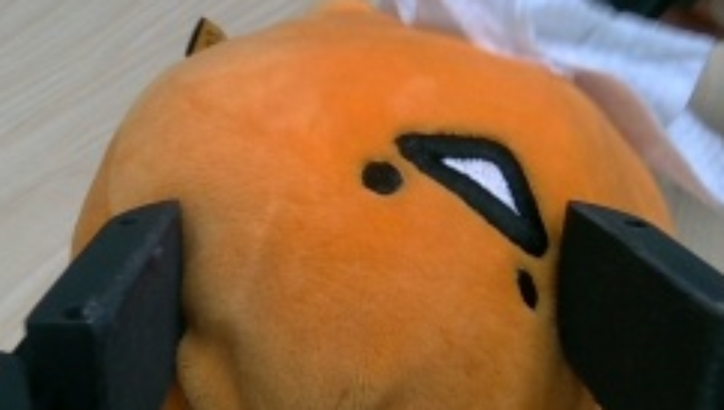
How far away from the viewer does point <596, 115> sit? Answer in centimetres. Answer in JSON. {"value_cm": 10.8}
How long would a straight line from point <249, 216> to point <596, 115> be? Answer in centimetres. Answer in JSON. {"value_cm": 5.9}
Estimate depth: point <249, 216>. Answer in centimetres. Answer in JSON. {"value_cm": 8.7}
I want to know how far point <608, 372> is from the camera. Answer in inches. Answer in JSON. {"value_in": 3.2}
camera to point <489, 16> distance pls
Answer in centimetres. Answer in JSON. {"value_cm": 14.4}
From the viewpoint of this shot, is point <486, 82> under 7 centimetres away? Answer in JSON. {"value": false}
